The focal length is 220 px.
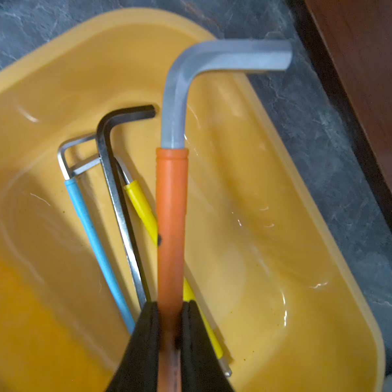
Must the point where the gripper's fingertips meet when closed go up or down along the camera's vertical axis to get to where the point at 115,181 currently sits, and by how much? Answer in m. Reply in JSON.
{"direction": "up", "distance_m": 0.058}

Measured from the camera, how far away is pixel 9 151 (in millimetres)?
100

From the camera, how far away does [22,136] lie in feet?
0.325

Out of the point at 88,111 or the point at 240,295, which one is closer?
the point at 88,111

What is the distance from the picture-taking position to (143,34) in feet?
0.293

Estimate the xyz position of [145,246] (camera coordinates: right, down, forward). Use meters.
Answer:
(-0.036, 0.033, 0.153)

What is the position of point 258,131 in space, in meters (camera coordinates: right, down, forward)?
(0.029, -0.029, 0.111)

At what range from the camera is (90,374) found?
0.135m

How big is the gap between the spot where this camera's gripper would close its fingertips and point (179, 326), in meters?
0.021

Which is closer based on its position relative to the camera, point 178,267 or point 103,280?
point 178,267

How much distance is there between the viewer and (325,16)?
0.177 metres

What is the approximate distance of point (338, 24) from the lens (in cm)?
18.2

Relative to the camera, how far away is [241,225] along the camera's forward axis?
17.7 centimetres

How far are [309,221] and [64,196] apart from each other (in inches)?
5.66

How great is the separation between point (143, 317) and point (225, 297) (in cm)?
11.6

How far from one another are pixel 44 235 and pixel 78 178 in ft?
0.132

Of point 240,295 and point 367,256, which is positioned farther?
point 367,256

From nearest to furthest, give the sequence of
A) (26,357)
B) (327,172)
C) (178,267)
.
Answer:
(178,267)
(26,357)
(327,172)

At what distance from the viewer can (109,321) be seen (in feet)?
0.489

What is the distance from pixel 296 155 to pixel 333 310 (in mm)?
108

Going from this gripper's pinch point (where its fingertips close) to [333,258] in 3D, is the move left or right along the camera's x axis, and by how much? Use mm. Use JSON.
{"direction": "right", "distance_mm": 85}

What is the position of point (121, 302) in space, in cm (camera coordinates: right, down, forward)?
(-5.2, 6.8, 14.5)

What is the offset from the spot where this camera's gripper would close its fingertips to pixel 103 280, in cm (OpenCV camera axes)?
(-5.1, 0.5, 5.0)

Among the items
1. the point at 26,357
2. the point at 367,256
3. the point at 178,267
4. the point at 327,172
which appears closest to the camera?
the point at 178,267

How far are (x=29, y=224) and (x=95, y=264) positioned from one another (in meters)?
0.048

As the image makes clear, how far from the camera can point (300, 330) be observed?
0.620ft

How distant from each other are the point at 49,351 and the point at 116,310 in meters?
0.044
